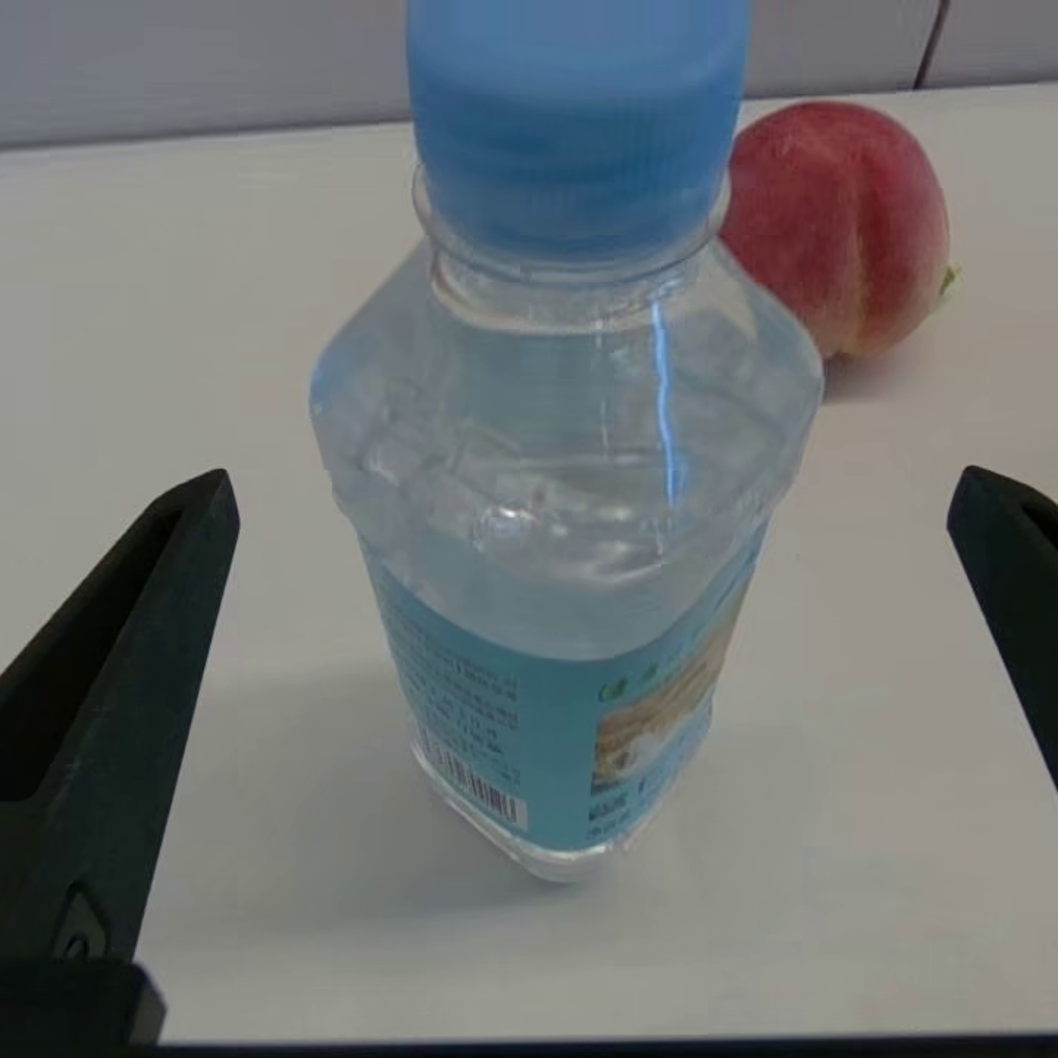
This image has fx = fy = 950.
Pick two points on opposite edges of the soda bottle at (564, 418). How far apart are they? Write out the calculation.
Actual size: about 6.6 cm
Edge pixels: (321, 356), (793, 478)
Size in pixels = sqrt((793 - 321)^2 + (478 - 356)^2) = 488 px
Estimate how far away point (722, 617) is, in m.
0.145
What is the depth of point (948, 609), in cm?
25.0
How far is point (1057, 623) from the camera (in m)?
0.099
